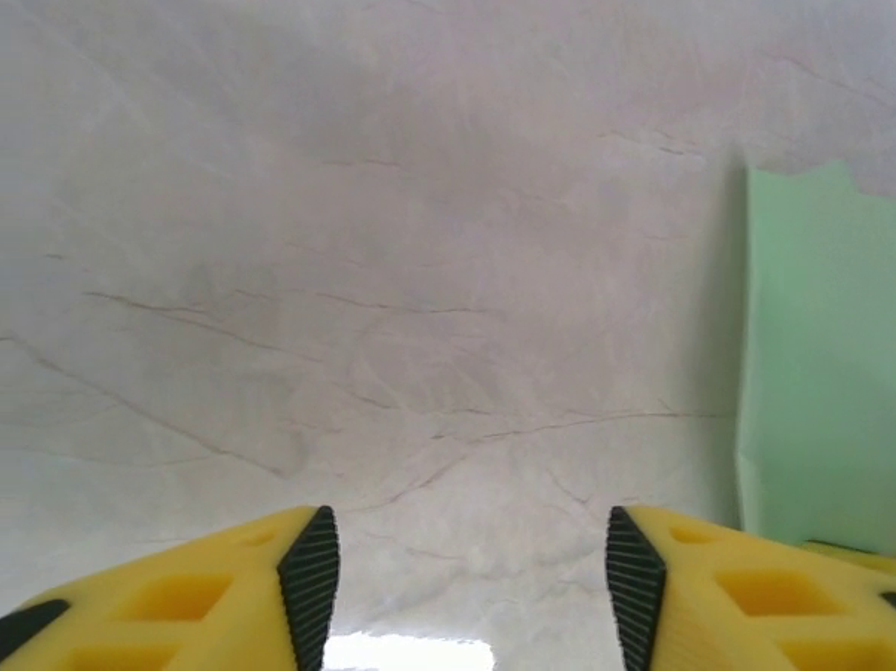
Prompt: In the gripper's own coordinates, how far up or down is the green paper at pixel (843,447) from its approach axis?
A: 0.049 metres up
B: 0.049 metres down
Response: B

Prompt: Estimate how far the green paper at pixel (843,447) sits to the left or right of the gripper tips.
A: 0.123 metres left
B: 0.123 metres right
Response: B

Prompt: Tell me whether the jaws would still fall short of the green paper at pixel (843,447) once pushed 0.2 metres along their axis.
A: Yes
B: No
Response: B

